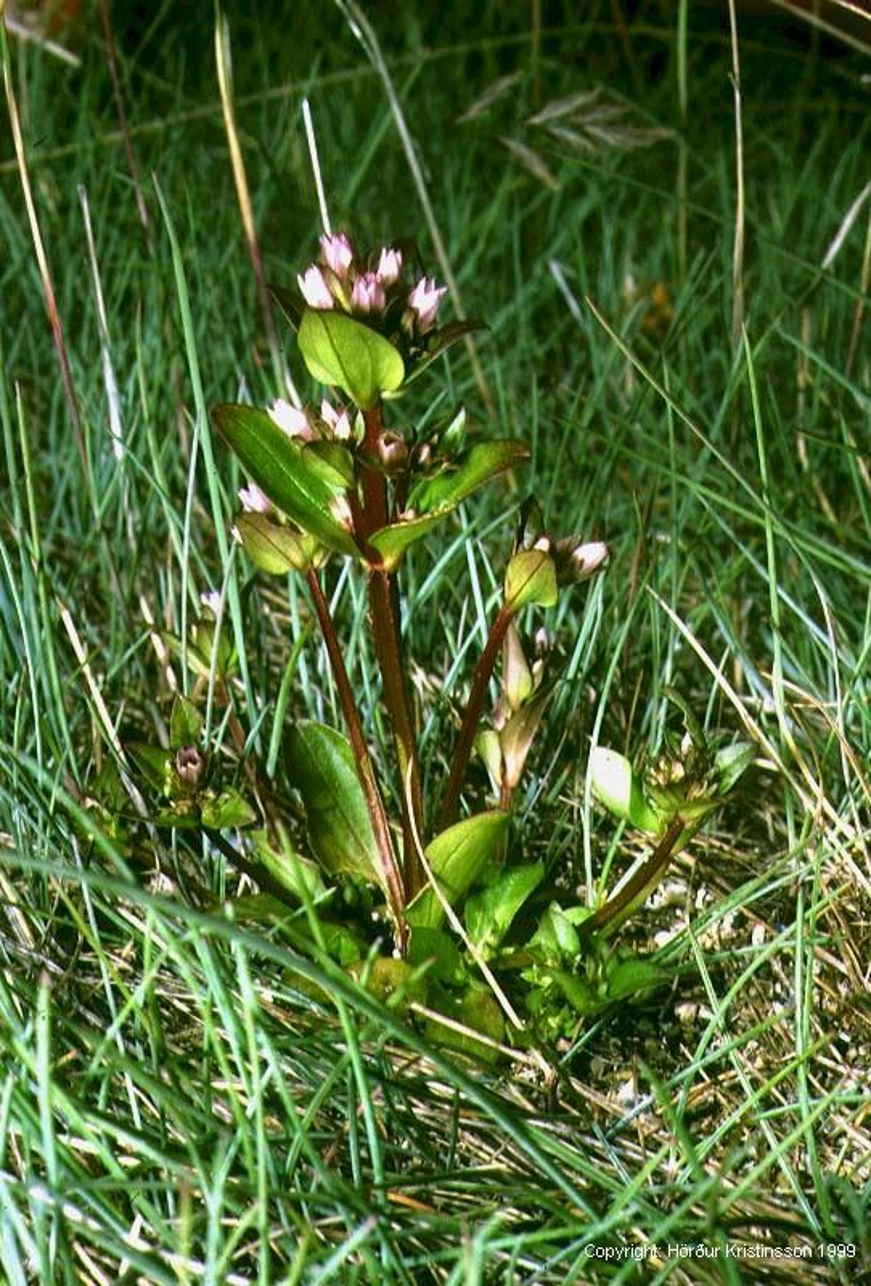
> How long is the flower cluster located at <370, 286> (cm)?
1.6 cm
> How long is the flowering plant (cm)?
10.3 cm
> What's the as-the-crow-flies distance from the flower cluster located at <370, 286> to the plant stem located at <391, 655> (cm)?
4.7 cm
